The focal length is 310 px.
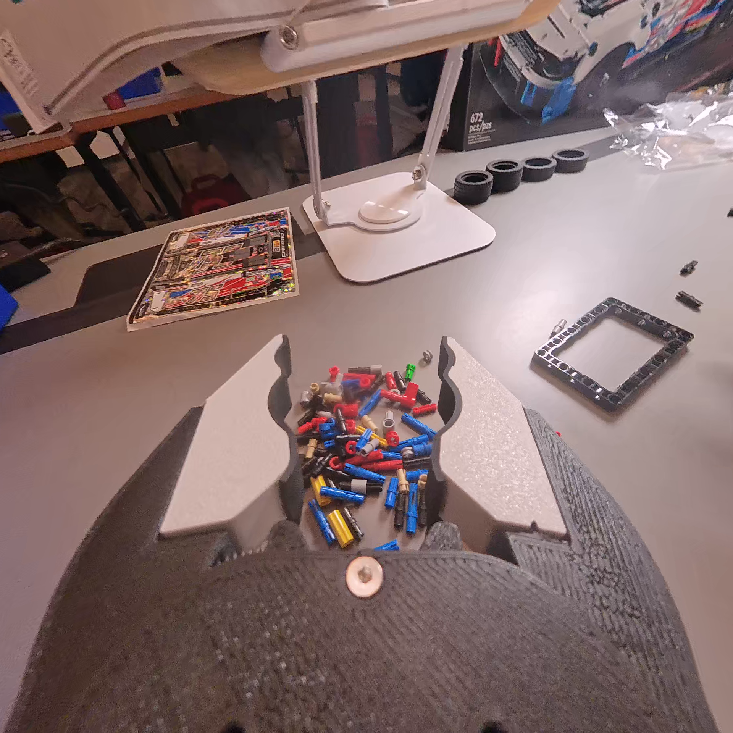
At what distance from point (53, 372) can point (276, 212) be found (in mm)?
298

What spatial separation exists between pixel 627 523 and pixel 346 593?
5.8 cm

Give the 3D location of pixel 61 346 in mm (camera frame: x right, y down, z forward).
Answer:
(-281, -18, 283)

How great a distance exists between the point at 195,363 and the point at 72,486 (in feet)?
0.35

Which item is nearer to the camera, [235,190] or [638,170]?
[638,170]

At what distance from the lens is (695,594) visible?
0.422 feet

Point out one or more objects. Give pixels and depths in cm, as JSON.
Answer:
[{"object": "sticker sheet", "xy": [218, 265], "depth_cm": 34.2}, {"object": "white book stand", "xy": [400, 234], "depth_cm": 33.5}, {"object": "grey table", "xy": [527, 321], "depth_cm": 23.7}, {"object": "grey pin", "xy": [558, 326], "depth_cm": 22.4}]

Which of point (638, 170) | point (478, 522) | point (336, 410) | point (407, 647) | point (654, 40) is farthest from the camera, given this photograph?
point (654, 40)

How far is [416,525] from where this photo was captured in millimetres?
157

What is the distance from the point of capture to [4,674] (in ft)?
0.45

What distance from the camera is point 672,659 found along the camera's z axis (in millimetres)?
45

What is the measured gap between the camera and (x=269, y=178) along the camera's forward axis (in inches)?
64.94

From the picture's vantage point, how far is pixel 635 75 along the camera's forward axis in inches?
16.67

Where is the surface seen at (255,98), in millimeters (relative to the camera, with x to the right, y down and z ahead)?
(-509, -1229, 1412)

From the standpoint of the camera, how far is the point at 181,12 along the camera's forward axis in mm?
162

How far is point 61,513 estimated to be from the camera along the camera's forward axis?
182mm

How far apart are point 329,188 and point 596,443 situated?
444 millimetres

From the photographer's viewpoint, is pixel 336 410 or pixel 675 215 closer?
pixel 336 410
